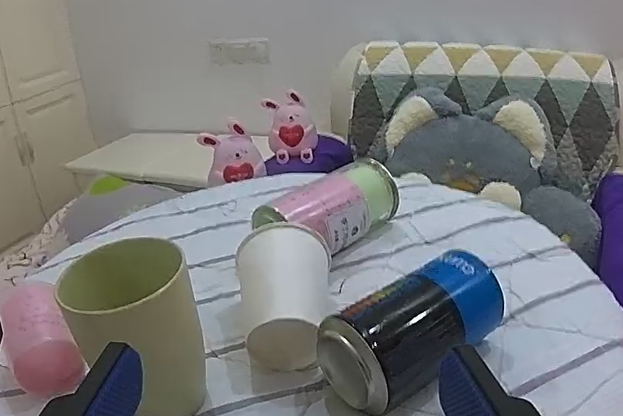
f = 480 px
> Which way should a wrist camera swing, right or left, to re-center its view from the white paper cup at column 281, row 260 to the green cup at column 130, row 282?
Left.
> If the white paper cup at column 281, row 260 and the green cup at column 130, row 282 were both pushed leftward across the camera's view, which of the green cup at column 130, row 282 or the white paper cup at column 281, row 260 would be in the lead?
The green cup.
